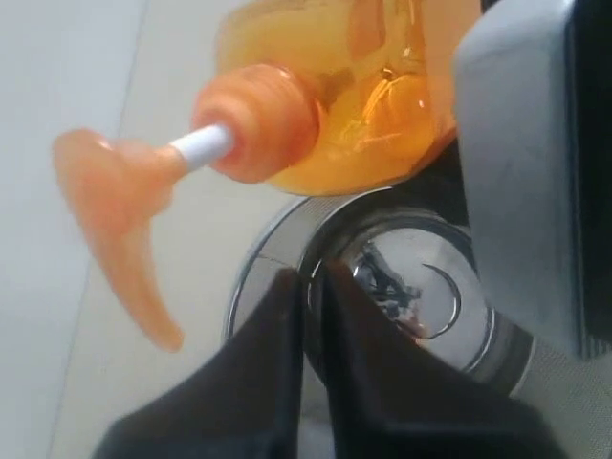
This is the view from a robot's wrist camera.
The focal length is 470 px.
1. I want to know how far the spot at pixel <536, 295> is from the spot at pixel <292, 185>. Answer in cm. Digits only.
9.2
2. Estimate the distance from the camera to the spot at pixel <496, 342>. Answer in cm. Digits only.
27.1
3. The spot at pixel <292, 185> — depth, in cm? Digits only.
16.3
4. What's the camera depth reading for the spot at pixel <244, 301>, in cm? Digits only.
31.8
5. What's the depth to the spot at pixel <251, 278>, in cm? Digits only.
31.9
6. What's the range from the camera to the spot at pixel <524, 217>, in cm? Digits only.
8.2
